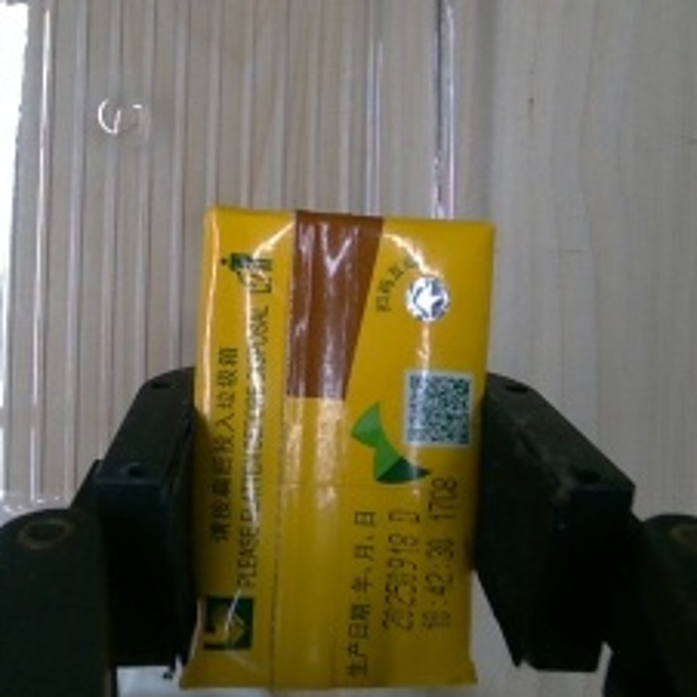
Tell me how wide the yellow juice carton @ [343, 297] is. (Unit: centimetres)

3.2 centimetres

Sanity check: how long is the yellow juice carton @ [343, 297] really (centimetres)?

5.3 centimetres

